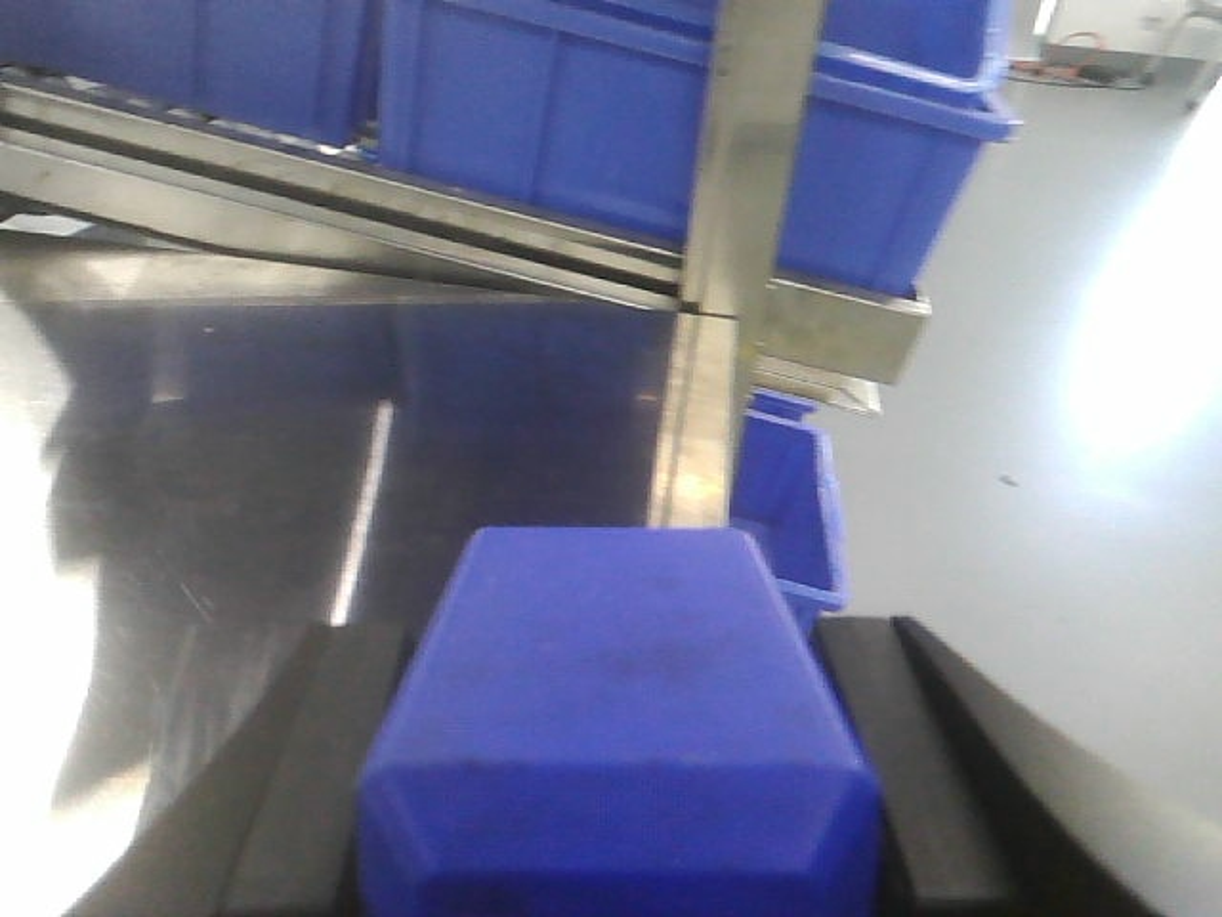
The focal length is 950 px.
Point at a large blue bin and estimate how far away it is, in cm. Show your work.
Position in the image: (617, 736)
Edges: (384, 723), (844, 723)
Span in pixels = 844 - 384 = 460 px
Real span ≈ 3.8 cm
Distance from the camera = focal length · real span / span in pixels = 950 · 3.8 / 460 = 7.8 cm
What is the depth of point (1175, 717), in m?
1.43
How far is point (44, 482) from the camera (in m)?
0.48
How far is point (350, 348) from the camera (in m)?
0.61
